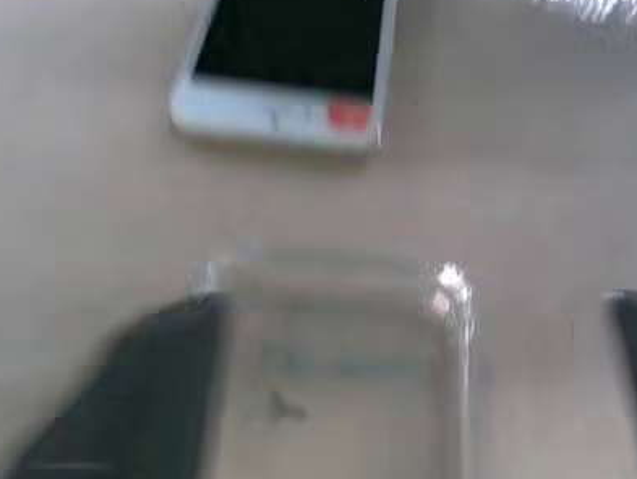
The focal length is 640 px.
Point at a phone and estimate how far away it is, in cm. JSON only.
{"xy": [286, 64], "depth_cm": 17.3}
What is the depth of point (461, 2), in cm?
19.9
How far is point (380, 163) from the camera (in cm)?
16.6
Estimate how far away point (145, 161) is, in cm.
15.9
